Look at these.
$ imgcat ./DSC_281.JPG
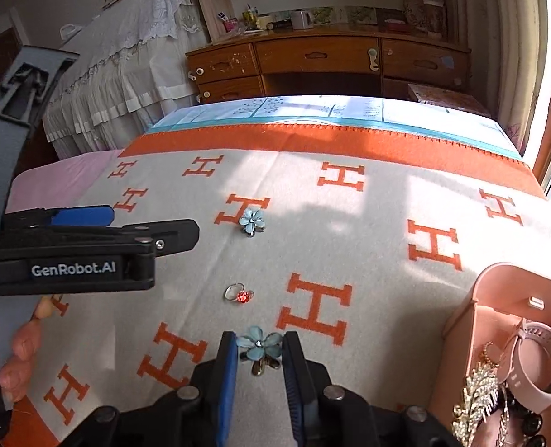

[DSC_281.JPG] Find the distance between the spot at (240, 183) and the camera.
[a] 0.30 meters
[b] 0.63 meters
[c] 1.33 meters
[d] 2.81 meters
a
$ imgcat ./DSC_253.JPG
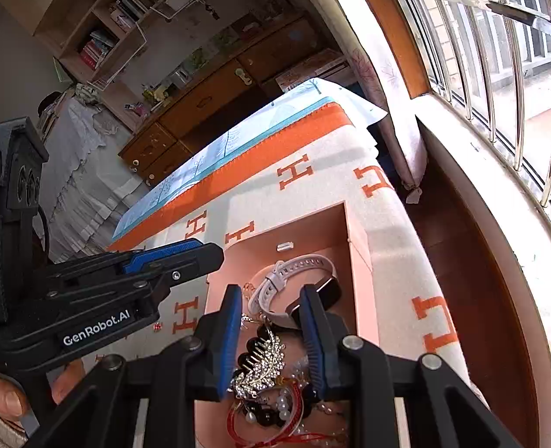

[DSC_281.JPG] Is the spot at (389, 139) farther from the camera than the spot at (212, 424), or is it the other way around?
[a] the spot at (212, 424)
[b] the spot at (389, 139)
b
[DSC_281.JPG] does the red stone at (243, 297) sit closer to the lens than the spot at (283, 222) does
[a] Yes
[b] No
a
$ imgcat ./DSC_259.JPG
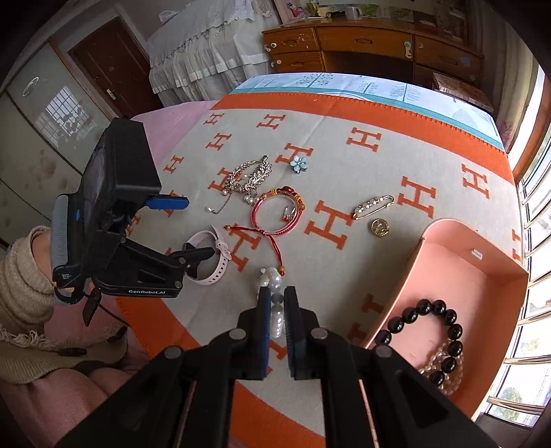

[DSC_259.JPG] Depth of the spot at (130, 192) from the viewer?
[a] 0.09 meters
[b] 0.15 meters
a
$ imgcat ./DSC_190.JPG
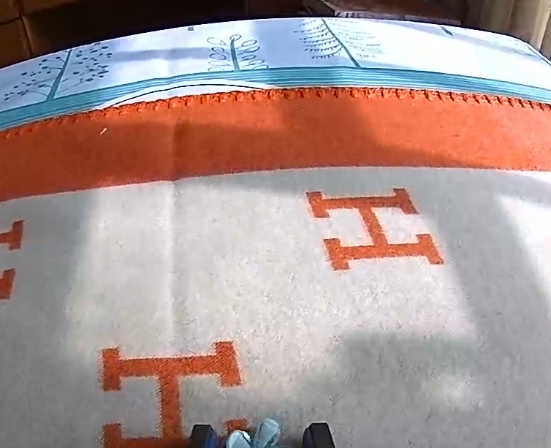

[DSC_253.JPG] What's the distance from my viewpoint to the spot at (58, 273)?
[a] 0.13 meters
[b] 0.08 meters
a
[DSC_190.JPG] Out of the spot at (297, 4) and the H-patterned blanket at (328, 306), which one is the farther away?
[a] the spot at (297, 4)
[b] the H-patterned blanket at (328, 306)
a
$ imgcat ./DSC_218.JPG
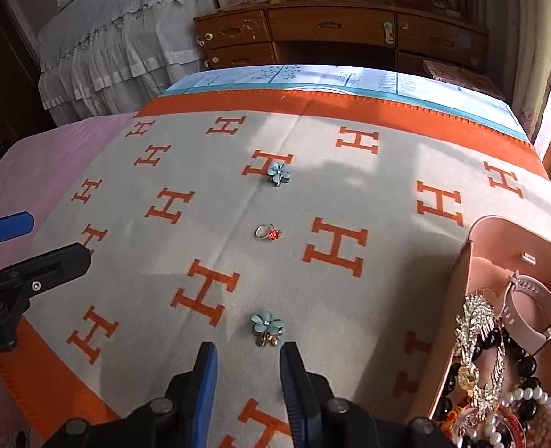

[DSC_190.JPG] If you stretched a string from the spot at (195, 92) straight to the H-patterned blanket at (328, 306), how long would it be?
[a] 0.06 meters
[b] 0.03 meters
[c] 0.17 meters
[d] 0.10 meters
c
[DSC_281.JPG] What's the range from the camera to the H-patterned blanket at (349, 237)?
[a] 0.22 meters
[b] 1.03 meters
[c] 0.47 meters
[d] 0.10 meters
a
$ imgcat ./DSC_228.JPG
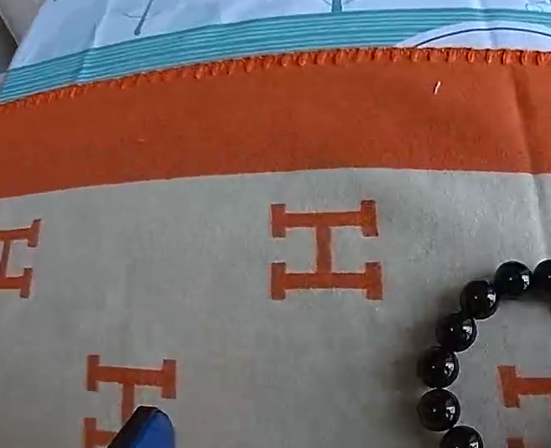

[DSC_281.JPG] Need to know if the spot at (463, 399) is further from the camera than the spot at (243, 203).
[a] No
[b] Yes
a
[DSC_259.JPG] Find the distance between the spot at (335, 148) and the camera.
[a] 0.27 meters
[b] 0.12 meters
a
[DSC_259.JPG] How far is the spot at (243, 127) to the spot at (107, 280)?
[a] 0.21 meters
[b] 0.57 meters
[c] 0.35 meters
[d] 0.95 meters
c
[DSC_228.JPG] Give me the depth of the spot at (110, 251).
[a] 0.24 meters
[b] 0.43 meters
a
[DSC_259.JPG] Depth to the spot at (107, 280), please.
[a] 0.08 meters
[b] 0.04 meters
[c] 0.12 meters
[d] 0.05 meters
c
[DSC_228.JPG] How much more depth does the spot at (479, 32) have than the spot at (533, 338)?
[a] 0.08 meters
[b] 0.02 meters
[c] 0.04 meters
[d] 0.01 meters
a
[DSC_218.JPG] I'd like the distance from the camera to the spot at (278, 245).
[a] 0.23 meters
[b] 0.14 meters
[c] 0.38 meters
a
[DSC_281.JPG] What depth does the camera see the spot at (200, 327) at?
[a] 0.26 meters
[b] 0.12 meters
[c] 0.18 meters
c
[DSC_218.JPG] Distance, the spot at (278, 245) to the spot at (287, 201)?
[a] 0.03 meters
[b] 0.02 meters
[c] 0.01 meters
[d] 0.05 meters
d
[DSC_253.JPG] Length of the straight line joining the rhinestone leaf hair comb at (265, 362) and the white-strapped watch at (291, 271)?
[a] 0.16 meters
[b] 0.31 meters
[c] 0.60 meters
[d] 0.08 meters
d
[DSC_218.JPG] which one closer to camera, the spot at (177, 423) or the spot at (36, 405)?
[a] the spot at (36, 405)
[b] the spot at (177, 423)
b
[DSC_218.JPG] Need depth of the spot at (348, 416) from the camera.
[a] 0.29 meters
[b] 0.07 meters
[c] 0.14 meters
b
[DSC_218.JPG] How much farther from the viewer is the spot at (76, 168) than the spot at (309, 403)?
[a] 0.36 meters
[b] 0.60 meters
b
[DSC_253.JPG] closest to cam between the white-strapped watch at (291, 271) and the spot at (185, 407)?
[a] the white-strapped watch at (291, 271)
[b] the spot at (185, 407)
b
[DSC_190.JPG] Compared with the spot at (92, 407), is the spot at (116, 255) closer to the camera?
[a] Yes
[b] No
b
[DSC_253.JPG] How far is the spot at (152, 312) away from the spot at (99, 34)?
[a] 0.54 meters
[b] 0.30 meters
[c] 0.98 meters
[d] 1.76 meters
d
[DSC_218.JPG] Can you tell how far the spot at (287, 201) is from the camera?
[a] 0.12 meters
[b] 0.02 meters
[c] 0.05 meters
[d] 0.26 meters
d
